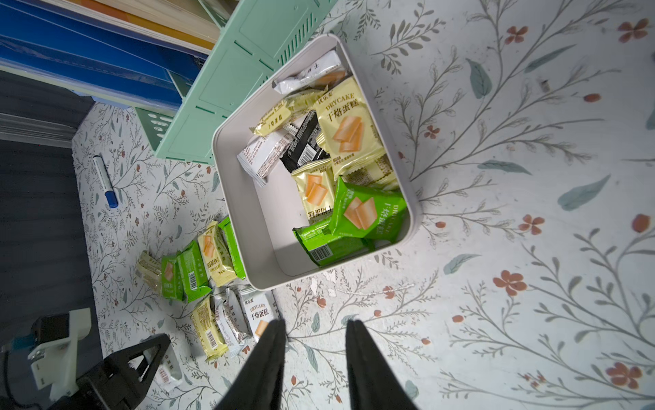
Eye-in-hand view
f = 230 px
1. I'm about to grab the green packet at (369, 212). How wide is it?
roughly 4.3 centimeters
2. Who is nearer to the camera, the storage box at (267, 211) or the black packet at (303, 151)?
The black packet, it seems.
